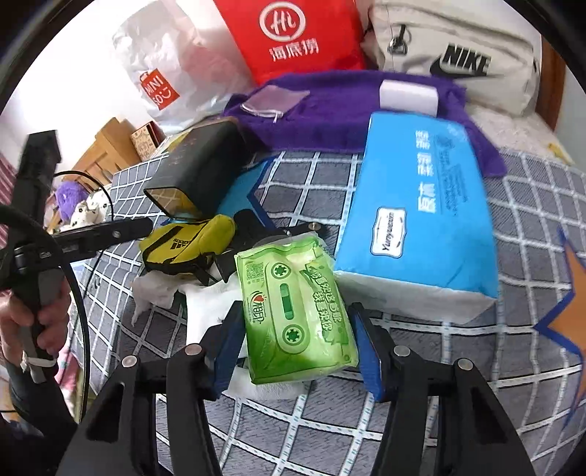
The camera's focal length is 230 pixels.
<question>Please tell me the depth of the spot at pixel <419, 118> as seen from the camera. [inches] Reply in plain English.</question>
<answer>Looking through the camera, the spot at pixel <419, 118> is about 5.6 inches away.</answer>
<question>Between the spot at pixel <316, 273> and the spot at pixel <229, 363>, what's closest to the camera? Reply in plain English.</question>
<answer>Of the two, the spot at pixel <316, 273> and the spot at pixel <229, 363>, the one nearest the camera is the spot at pixel <229, 363>.</answer>
<question>Find the distance between the spot at pixel <391, 102> and the camera. [inches] Reply in plain English.</question>
<answer>In camera coordinates, the spot at pixel <391, 102> has a depth of 9.3 inches.</answer>
<question>Estimate how far from the lens the spot at pixel <253, 344> is. [inches] Reply in plain English.</question>
<answer>In camera coordinates, the spot at pixel <253, 344> has a depth of 3.9 inches.</answer>
<question>Depth reading at the spot at pixel <204, 121>, in inches? Reply in plain English.</question>
<answer>The depth of the spot at pixel <204, 121> is 16.4 inches.</answer>
<question>how far is the spot at pixel <204, 121> from the spot at pixel <391, 102> in real life
[inches] Reply in plain English.</question>
<answer>Straight-line distance, the spot at pixel <391, 102> to the spot at pixel <204, 121>: 15.4 inches.</answer>
